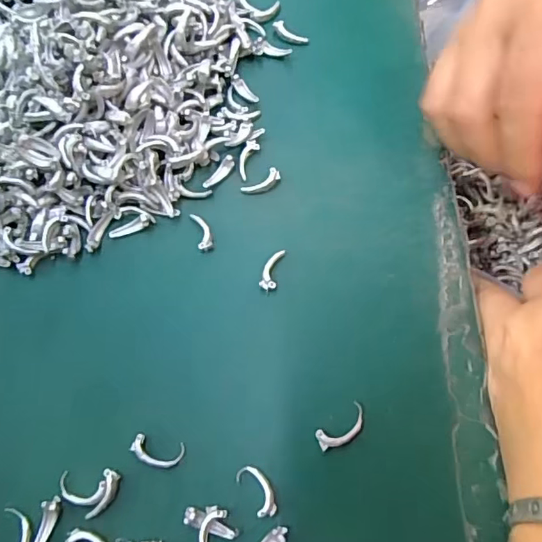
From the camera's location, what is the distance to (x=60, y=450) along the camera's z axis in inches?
8.34

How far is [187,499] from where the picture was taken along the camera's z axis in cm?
20.2

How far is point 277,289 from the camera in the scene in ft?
0.754

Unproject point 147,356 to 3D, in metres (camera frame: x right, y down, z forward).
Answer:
(-0.054, 0.037, 0.224)

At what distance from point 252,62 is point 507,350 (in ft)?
0.622

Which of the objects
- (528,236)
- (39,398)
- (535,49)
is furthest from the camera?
(528,236)

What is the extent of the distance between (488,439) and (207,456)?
114mm

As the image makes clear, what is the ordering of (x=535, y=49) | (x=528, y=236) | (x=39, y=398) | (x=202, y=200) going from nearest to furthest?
(x=535, y=49) < (x=39, y=398) < (x=202, y=200) < (x=528, y=236)

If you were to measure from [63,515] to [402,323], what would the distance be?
15.9cm

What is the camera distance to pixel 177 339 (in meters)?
0.226

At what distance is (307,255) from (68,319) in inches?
4.40

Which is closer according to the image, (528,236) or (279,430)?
(279,430)

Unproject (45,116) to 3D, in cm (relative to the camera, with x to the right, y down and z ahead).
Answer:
(-10.3, -7.1, 23.4)

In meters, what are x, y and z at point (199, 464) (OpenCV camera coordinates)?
(-0.029, 0.078, 0.207)

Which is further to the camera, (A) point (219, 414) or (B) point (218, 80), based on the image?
(B) point (218, 80)

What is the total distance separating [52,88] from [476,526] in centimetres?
25.9

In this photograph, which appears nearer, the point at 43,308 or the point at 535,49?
the point at 535,49

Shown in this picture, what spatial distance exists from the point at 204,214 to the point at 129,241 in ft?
0.124

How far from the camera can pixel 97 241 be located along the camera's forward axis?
0.792 feet

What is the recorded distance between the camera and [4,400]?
0.220 meters

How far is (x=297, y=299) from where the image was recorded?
228 mm

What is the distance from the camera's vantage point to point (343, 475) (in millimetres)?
203

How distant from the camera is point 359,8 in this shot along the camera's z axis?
0.285m
